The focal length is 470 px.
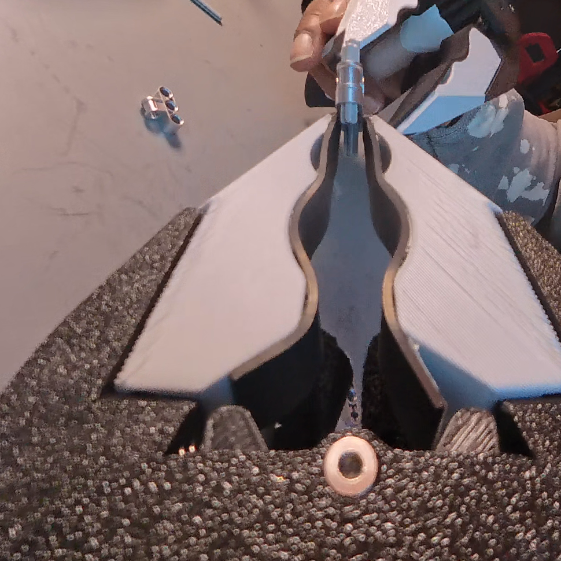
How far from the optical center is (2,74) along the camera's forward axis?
0.181 metres

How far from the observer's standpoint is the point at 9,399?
7.7 centimetres

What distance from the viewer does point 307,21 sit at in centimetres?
19.6

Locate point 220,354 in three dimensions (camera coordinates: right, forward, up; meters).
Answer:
(-0.008, 0.075, -0.010)

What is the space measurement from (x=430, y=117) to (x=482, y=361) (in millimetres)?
123

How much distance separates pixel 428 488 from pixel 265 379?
27mm

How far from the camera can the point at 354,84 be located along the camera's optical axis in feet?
0.408

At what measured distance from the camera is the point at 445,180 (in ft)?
0.322

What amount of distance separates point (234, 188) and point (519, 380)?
0.069 metres

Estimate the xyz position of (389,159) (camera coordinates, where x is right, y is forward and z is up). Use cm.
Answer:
(2.7, 10.7, 2.9)

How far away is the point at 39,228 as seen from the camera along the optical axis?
0.551 ft

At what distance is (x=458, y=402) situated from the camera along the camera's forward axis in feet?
0.226

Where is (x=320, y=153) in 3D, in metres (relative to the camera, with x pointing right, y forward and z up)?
(0.010, 0.112, 0.031)

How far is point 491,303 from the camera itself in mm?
75

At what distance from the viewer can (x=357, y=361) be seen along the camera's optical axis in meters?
0.238
